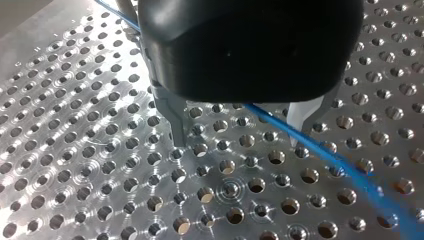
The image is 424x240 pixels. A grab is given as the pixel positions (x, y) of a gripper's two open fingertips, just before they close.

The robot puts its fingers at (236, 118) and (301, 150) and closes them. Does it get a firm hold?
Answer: No

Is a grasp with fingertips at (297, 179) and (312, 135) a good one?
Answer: Yes

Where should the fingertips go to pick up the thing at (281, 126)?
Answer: [[288, 175], [313, 135]]

